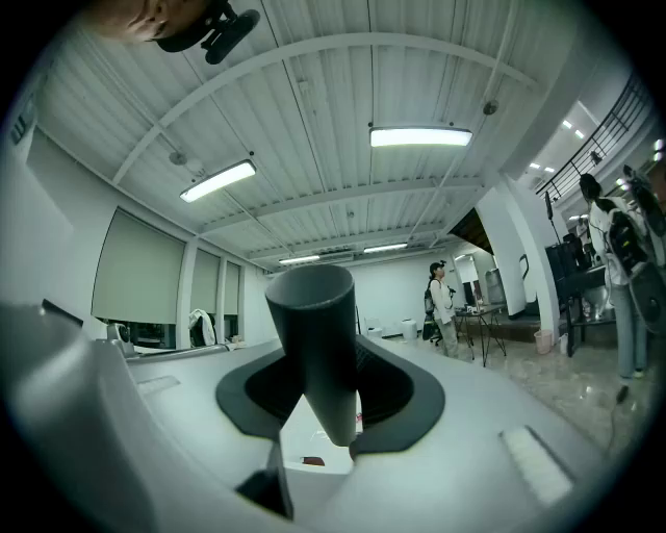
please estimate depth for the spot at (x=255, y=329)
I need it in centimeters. The camera is 428.4 cm from the spot at (x=255, y=329).
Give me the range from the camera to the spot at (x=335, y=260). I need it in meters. Depth: 4.896 m.
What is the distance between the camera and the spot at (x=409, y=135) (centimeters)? Roughly 120.7 cm from the viewpoint.
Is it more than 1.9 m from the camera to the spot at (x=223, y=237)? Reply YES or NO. YES
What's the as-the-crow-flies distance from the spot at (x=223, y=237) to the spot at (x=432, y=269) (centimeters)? roughly 431.4 cm
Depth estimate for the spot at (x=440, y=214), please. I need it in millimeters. Its depth is about 3328 mm.
